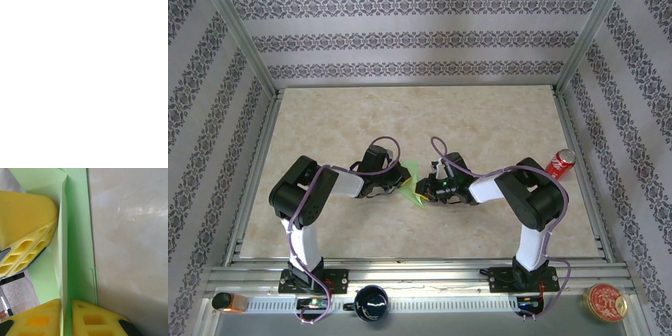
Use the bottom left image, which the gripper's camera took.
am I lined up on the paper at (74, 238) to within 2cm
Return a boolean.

False

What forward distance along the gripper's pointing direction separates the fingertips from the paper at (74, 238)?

Roughly 0.011m.

